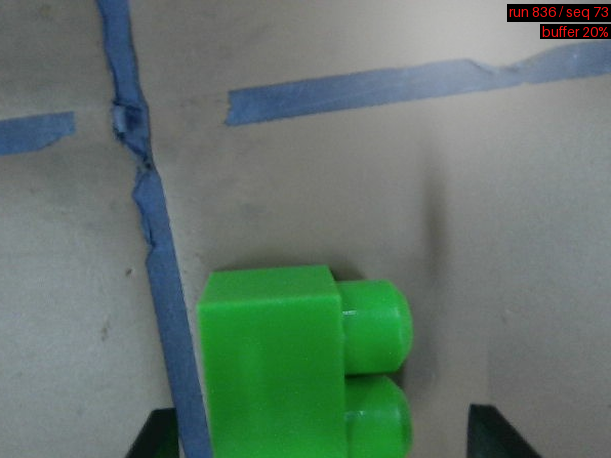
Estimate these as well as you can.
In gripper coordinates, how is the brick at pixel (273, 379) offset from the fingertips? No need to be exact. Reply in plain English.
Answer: 2 cm left, 3 cm up and 3 cm back.
